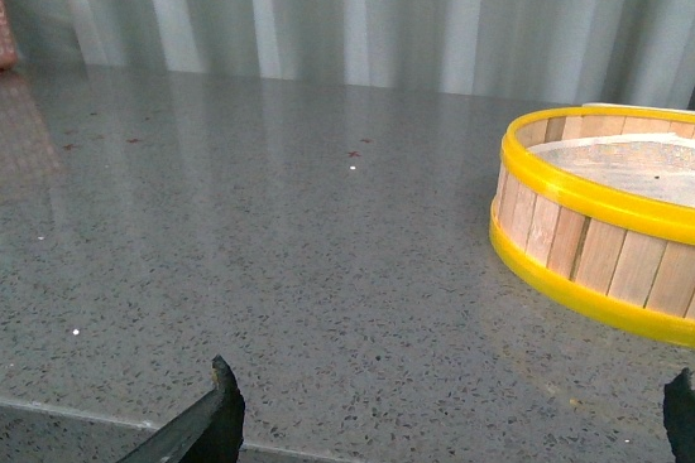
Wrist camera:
1. how far is the hand from the yellow-rimmed wooden steamer basket @ x=661, y=263 at the finger tips
Answer in a sentence.
Distance is 16.9 cm.
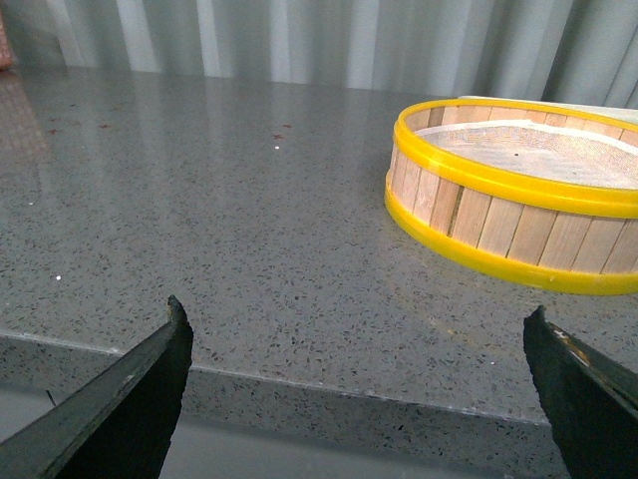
2. how far is the hand from the yellow-rimmed wooden steamer basket @ x=532, y=229 at the finger tips
Answer in a sentence.
Distance is 17.1 cm.
